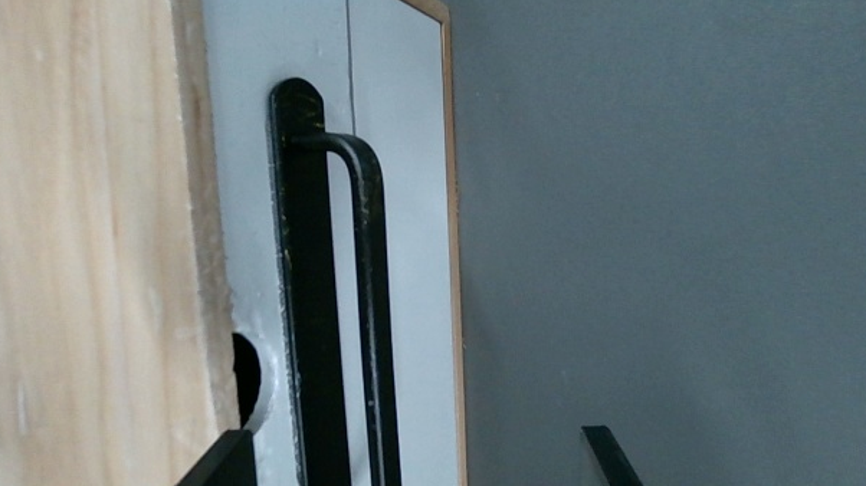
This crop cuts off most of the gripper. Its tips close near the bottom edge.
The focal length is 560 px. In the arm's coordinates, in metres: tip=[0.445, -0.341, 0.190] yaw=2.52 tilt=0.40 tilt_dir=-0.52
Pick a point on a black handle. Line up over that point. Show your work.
Black handle: at (301, 140)
Going straight down, the gripper lands at: (563, 312)
Gap right in the image ≈ -0.062 m
Gap up in the image ≈ 0.099 m
Image right, in the arm's axes = (cos(yaw), sin(yaw)) = (cos(2.52), sin(2.52)) = (-0.813, 0.582)
Image up, in the arm's axes = (-sin(yaw), cos(yaw)) = (-0.582, -0.813)
Move = gap right × image right + gap up × image up = -0.062 × (-0.813, 0.582) + 0.099 × (-0.582, -0.813) = (-0.007, -0.117) m
Target = tip + move = (0.445, -0.341) + (-0.007, -0.117) = (0.438, -0.458) m
Length of the move = √((-0.007)² + (-0.117)²) = 0.117 m
Already lined up (within 0.02 m)? 0.117 ≥ 0.02, so no
